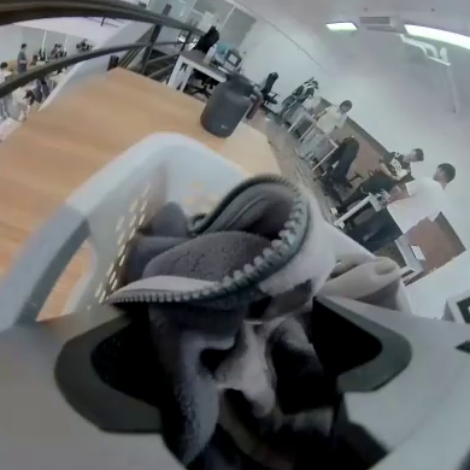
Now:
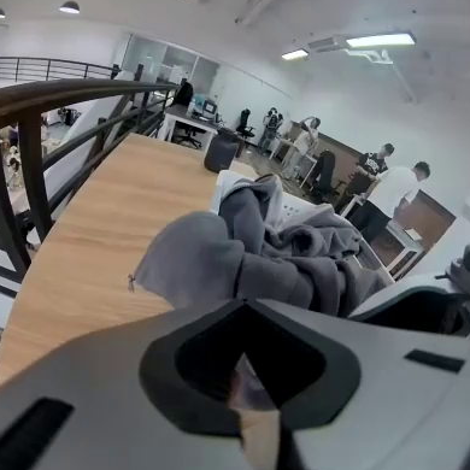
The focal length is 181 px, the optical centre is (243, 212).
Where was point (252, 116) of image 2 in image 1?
[279, 81]
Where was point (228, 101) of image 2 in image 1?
[256, 61]
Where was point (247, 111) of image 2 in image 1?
[275, 75]
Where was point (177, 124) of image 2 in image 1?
[194, 73]
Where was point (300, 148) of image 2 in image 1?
[323, 129]
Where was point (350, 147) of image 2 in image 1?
[377, 141]
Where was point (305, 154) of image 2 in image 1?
[327, 136]
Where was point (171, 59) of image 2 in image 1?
[204, 5]
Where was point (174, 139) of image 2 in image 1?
[187, 89]
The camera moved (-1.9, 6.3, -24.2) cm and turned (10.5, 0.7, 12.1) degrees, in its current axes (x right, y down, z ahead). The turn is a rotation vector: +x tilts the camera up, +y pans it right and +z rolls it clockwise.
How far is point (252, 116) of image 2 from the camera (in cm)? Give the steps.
Same point in image 1: (279, 81)
Lens distortion: too large to triangulate
Depth by eye ≈ 541.9 cm
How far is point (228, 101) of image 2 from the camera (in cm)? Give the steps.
Same point in image 1: (256, 61)
Lens distortion: too large to triangulate
Depth by eye ≈ 520.0 cm
